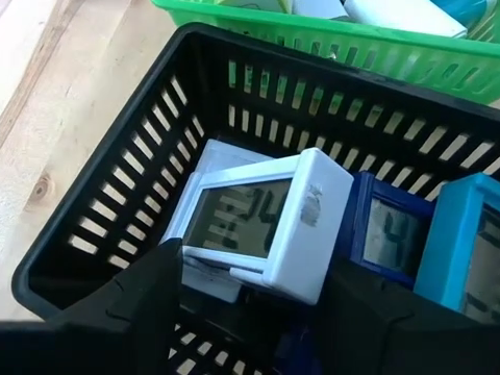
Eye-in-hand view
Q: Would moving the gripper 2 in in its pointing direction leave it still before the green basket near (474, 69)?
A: nope
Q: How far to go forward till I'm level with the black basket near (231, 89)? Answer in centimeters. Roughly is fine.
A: 5 cm forward.
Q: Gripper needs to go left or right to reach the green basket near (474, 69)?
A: Right.
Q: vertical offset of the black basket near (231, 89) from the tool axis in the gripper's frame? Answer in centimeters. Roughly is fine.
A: The up/down offset of the black basket near (231, 89) from the tool axis, in the tool frame, is 5 cm up.
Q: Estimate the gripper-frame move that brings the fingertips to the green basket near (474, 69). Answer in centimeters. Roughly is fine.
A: Move the gripper 9 cm right, 6 cm up and 3 cm forward.
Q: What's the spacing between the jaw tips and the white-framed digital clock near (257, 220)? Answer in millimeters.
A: I'd put it at 20 mm.
